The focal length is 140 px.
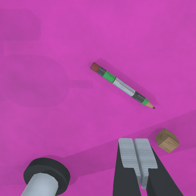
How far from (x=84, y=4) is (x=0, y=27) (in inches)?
4.52

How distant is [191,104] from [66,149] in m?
0.220

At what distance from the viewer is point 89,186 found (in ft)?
0.993

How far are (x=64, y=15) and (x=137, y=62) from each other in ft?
0.350

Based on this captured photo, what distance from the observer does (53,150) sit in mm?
273

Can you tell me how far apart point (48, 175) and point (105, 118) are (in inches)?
6.24

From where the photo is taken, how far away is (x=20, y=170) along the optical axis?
0.311m

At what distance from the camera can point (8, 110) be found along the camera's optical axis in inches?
9.78

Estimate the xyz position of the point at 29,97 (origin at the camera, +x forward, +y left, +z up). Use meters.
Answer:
(0.233, 0.108, 0.000)

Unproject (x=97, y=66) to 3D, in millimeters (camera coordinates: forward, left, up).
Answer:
(188, 0, 41)

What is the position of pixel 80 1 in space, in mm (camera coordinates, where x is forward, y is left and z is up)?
(170, 21, 111)

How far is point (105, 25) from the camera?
0.176 metres

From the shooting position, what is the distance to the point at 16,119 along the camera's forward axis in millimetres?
254

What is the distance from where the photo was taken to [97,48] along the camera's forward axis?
7.39 inches

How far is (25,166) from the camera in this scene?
30.2cm

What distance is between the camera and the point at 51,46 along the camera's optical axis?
0.641 ft
